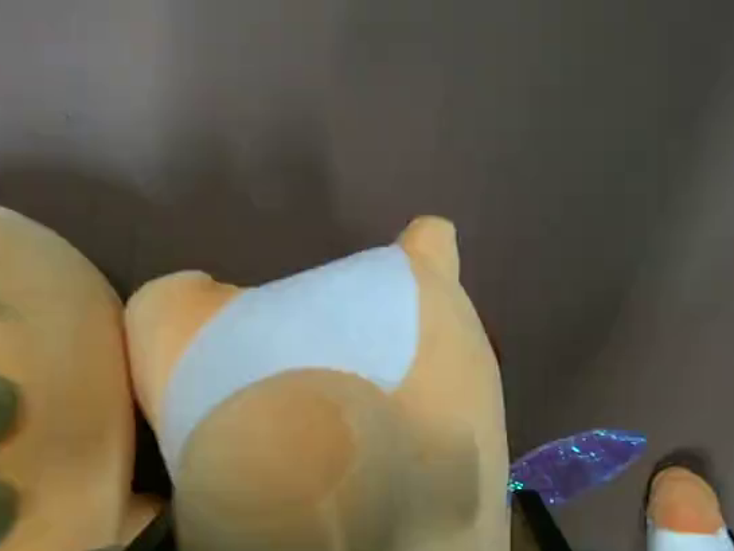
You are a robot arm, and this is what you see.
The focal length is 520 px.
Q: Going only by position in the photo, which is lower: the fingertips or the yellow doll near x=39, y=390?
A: the fingertips
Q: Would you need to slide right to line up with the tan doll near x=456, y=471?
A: yes
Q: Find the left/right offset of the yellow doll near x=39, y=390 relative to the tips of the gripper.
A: 3.3 in to the left
